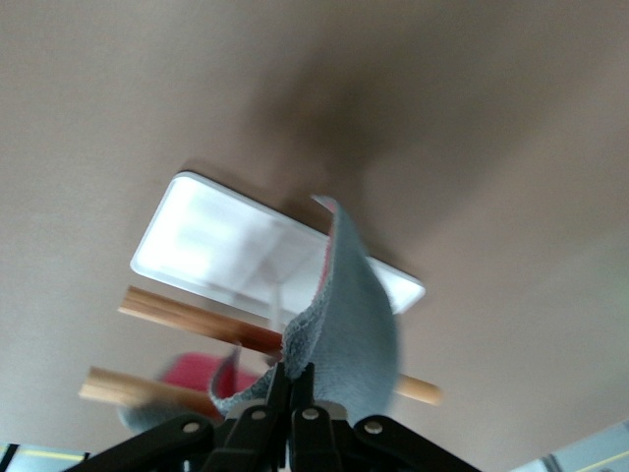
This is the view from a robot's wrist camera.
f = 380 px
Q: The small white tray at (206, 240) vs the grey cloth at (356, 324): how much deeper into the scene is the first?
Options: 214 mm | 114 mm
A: 114 mm
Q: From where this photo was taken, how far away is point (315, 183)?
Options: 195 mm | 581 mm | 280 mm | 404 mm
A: 280 mm
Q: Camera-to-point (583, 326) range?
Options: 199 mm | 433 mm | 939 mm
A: 433 mm
